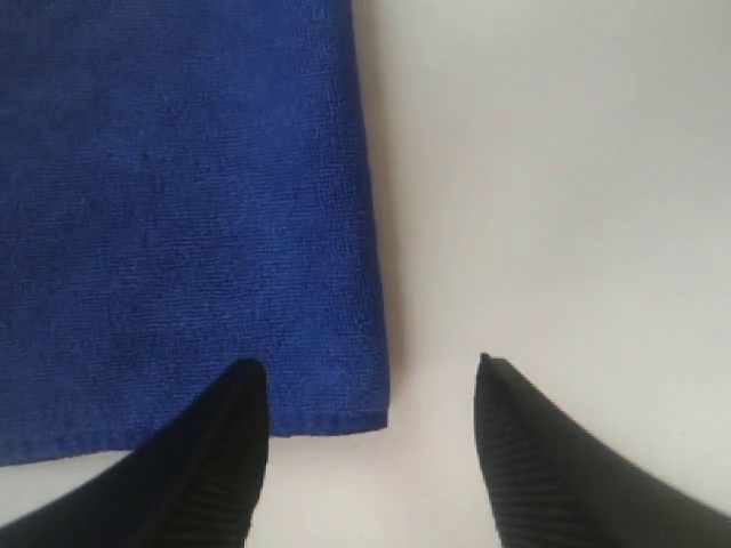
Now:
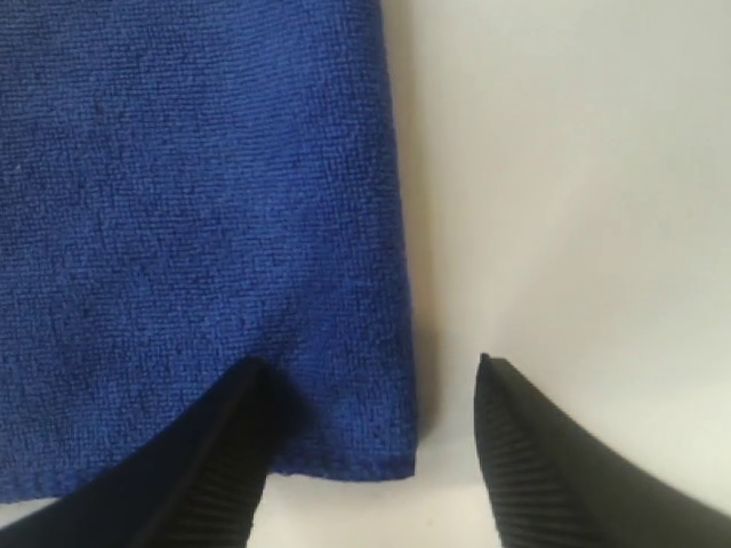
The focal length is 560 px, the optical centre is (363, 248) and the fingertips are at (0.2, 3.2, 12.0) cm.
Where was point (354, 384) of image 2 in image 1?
[344, 358]
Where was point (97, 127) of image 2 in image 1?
[145, 169]
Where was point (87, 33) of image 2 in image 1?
[137, 99]
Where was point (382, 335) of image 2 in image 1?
[364, 321]
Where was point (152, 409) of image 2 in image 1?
[184, 382]
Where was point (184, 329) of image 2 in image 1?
[210, 320]
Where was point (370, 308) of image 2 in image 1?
[354, 302]
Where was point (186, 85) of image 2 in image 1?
[213, 137]
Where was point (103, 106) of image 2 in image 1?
[149, 154]
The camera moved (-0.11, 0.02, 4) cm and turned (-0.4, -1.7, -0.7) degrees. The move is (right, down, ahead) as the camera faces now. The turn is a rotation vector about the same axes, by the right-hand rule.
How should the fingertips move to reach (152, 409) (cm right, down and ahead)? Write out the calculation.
In image 1: (184, 382)
Lens distortion: small
Corrected for the turn = (184, 382) rotated by (0.4, 1.7, 0.7) degrees = (201, 375)
Disparity in x = 201 − 152 = 49 px
Pixels from centre = 201 − 363 = -162 px
Depth = (focal length × move right − pixels from centre × move ahead) / disparity = (560 × (-0.11) − (-162) × 4) / 49 = (-61.6 − (-648)) / 49 = 586.4 / 49 = 12.0 cm
Right of the camera = (x − centre x) × depth / focal length = (152 − 363) × 12.0 / 560 = -4.5 cm
Down from the camera = (y − centre y) × depth / focal length = (409 − 248) × 12.0 / 560 = 3.5 cm
From the fingertips = (right, down, depth) − fingertips = (-4.5, 3.5, 12.0) − (0.2, 3.2, 12.0) = (-4.7, 0.3, 0.0) cm
If I closed now, would that point be between the fingertips? maybe
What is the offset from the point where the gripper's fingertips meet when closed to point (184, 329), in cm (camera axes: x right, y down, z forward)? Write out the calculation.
In image 1: (210, 320)
Lens distortion: small
Corrected for the turn = (210, 320) rotated by (0.4, 1.7, 0.7) degrees = (227, 314)
Disparity in x = 227 − 184 = 43 px
Pixels from centre = 227 − 363 = -136 px
Depth = (focal length × move right − pixels from centre × move ahead) / disparity = (560 × (-0.11) − (-136) × 4) / 43 = (-61.6 − (-544)) / 43 = 482.4 / 43 = 11.2 cm
Right of the camera = (x − centre x) × depth / focal length = (184 − 363) × 11.2 / 560 = -3.6 cm
Down from the camera = (y − centre y) × depth / focal length = (329 − 248) × 11.2 / 560 = 1.6 cm
From the fingertips = (right, down, depth) − fingertips = (-3.6, 1.6, 11.2) − (0.2, 3.2, 12.0) = (-3.8, -1.6, -0.8) cm
If I closed now, would that point be between the fingertips? maybe
